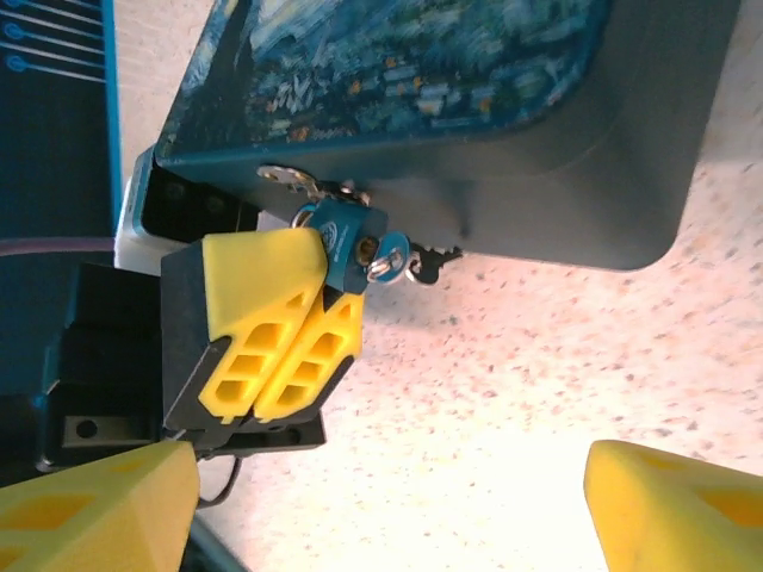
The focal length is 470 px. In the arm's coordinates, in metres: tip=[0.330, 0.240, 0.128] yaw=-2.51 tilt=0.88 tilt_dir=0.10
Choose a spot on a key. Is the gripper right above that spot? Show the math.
Key: at (427, 261)
Going straight down, the gripper lands at: (615, 368)
Offset right in the image ≈ -0.025 m
Offset up in the image ≈ 0.041 m
Image right, in the arm's axes = (cos(yaw), sin(yaw)) = (cos(-2.51), sin(-2.51)) = (-0.807, -0.590)
Image up, in the arm's axes = (-sin(yaw), cos(yaw)) = (0.590, -0.807)
Move = offset right * image right + offset up * image up = -0.025 * (-0.807, -0.590) + 0.041 * (0.590, -0.807) = (0.044, -0.018) m
Goal = tip + move = (0.330, 0.240) + (0.044, -0.018) = (0.374, 0.222) m
Length of the move = sqrt(0.044^2 + (-0.018)^2) = 0.048 m
Lined up (within 0.02 m)? 0.048 >= 0.02, so no
